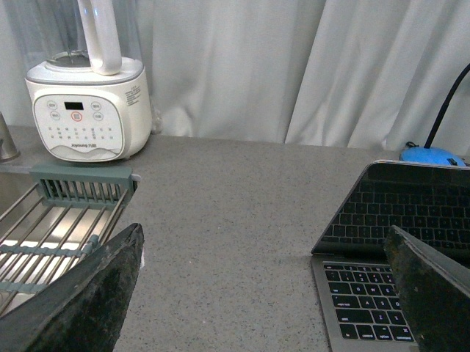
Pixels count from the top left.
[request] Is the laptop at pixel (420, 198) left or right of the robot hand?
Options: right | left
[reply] right
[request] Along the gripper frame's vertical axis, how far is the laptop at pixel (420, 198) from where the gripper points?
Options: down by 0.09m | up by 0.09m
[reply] down by 0.09m
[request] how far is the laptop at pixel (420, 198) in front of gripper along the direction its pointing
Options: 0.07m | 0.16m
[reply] 0.16m
